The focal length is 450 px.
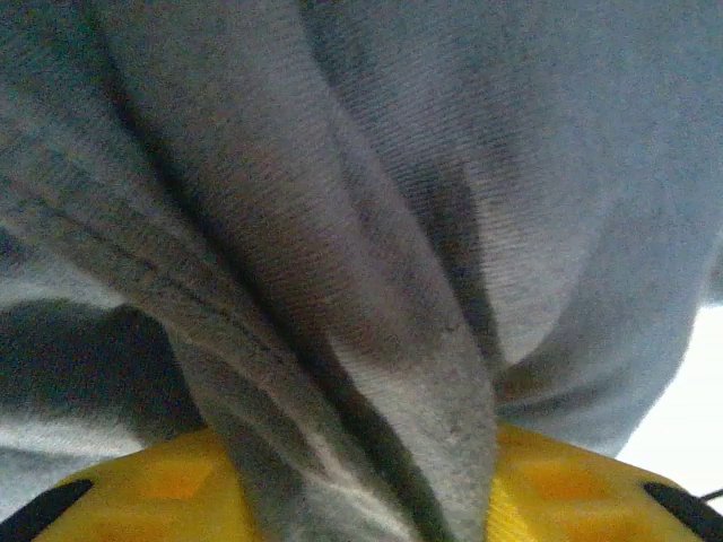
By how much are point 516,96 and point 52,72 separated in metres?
0.06

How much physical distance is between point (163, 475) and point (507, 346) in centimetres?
6.3

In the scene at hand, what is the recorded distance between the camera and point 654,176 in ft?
0.26

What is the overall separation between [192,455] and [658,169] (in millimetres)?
95

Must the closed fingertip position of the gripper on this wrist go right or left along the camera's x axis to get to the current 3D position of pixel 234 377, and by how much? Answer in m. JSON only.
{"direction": "left", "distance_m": 0.020}

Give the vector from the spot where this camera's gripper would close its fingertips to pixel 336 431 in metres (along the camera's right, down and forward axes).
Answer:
(-0.005, -0.010, -0.025)

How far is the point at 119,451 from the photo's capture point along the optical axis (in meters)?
0.09

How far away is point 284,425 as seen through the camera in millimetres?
68

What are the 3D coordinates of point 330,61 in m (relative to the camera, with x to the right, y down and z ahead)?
(-0.004, -0.029, 0.061)

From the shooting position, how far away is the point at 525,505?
6.2 cm

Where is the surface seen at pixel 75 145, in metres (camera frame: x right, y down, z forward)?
(-0.034, -0.015, 0.053)

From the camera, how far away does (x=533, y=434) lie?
0.264ft

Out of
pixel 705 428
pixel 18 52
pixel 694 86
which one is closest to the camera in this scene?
pixel 18 52

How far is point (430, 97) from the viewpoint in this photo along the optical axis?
0.06 meters

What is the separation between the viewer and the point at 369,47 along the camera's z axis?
0.06 m

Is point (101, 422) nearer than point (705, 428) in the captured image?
Yes

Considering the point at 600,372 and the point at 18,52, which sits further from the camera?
the point at 600,372

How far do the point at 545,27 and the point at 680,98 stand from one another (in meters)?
0.03

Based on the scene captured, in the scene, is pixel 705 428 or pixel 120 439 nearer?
pixel 120 439

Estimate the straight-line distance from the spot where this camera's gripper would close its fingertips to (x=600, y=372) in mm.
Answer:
52

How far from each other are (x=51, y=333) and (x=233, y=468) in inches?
1.69

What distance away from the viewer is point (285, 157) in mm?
58

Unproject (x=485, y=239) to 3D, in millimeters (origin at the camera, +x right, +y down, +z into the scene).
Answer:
(20, -5, 71)

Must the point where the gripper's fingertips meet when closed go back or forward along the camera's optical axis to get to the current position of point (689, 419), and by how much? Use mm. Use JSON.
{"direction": "forward", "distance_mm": 87}

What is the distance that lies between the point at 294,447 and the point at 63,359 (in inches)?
1.87

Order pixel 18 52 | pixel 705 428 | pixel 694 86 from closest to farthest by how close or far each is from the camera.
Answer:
pixel 18 52
pixel 694 86
pixel 705 428

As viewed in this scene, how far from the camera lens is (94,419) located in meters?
0.08
